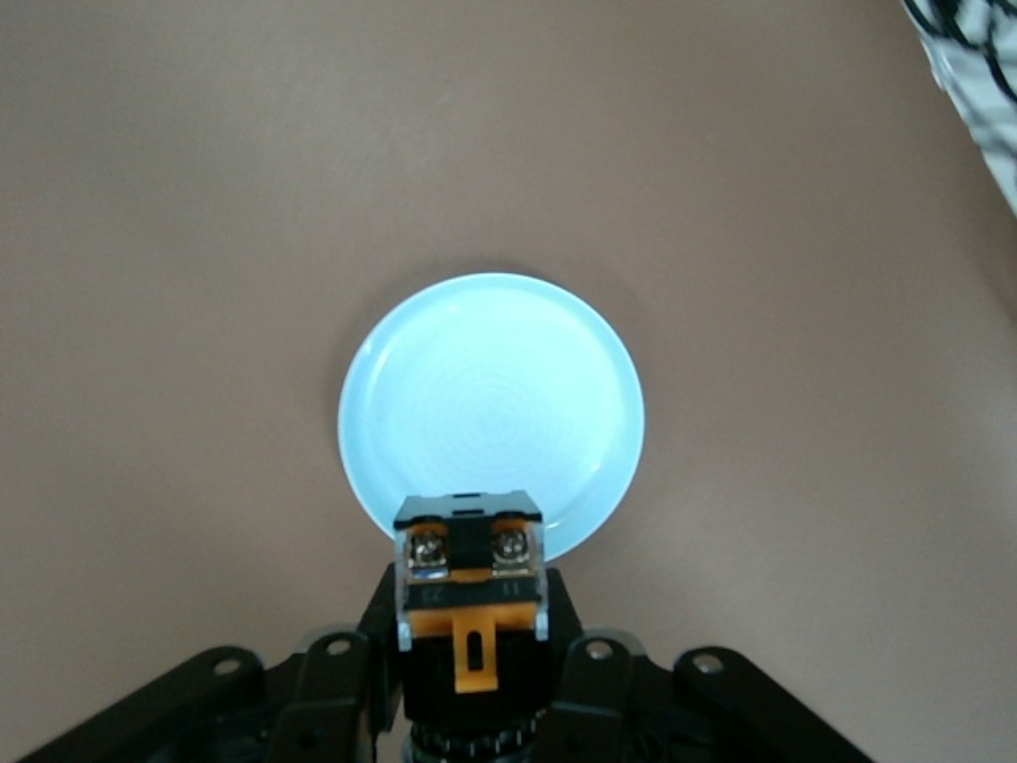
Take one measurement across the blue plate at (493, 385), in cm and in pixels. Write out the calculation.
Actual span ≈ 18.6 cm
Edge pixels: (344, 389), (643, 431)
Apparent span = sqrt((643 - 344)^2 + (431 - 389)^2) = 302 px
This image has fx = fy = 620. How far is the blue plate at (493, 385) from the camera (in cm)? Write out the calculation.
Depth = focal length * actual span / apparent span = 620 * 18.6 / 302 = 38.2 cm
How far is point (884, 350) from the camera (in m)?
0.423
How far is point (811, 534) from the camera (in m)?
0.435
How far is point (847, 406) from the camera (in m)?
0.425
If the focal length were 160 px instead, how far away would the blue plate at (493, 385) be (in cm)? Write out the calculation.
Depth = focal length * actual span / apparent span = 160 * 18.6 / 302 = 9.9 cm
